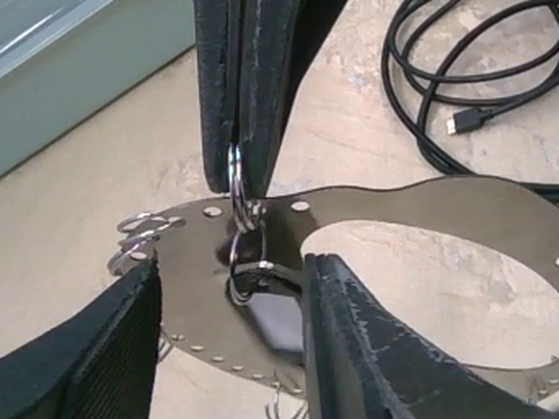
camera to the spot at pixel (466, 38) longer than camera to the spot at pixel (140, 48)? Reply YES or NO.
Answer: NO
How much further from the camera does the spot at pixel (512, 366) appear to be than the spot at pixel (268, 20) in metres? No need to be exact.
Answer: Around 0.28 meters
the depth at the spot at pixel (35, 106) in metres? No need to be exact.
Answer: Around 0.63 meters
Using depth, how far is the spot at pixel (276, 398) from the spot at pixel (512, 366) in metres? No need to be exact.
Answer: Around 0.14 meters
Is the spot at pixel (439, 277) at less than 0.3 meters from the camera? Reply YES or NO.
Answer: NO
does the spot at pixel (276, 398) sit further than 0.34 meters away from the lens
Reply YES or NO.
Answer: YES
